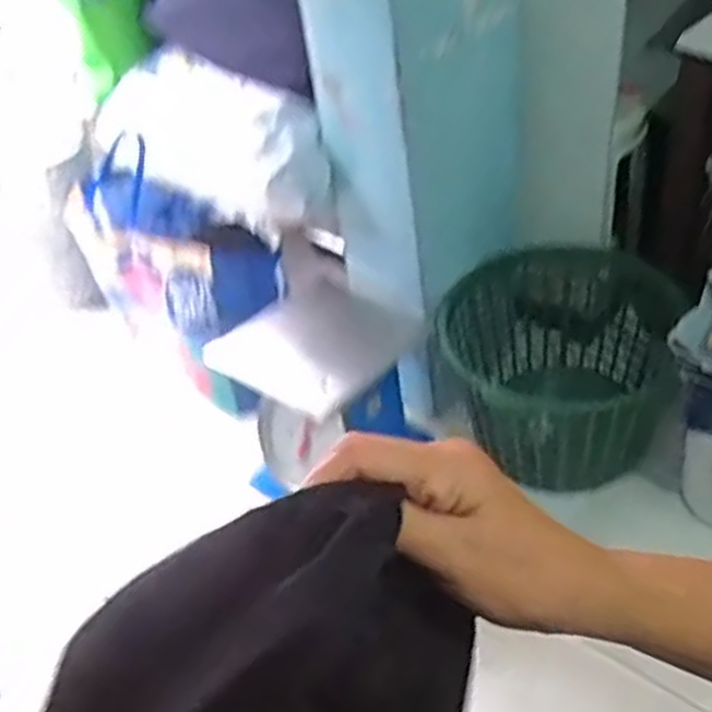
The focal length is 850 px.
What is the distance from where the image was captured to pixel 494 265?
5.523ft

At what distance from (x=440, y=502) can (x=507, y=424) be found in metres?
1.323

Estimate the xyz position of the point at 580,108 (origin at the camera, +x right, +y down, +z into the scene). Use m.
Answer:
(0.429, -0.464, 1.591)

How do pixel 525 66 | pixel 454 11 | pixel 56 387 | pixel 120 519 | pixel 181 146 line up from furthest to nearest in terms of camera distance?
pixel 56 387
pixel 120 519
pixel 181 146
pixel 525 66
pixel 454 11

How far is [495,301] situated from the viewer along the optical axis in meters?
1.724

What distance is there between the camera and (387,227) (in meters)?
1.581

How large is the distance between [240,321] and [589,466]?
75.0 centimetres

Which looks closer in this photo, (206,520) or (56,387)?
(206,520)

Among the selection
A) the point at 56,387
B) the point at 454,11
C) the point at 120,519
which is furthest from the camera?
the point at 56,387

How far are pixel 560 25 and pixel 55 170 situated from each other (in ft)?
3.746

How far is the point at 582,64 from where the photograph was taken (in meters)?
1.537

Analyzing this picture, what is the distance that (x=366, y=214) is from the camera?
1593 mm

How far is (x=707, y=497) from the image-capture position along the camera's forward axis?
1.446 m

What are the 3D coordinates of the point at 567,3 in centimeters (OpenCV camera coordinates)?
(36.4, -59.2, 144.5)

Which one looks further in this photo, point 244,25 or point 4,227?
point 4,227

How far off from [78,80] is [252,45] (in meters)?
0.610

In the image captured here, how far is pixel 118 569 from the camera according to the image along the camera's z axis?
6.418 feet

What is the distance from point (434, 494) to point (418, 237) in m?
1.283

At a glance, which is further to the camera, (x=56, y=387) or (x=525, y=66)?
(x=56, y=387)

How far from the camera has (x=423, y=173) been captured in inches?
58.17

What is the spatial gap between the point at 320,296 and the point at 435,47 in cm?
54.6

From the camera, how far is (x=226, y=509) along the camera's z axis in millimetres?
1899

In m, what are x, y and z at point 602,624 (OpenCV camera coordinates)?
(0.096, 0.105, 0.312)
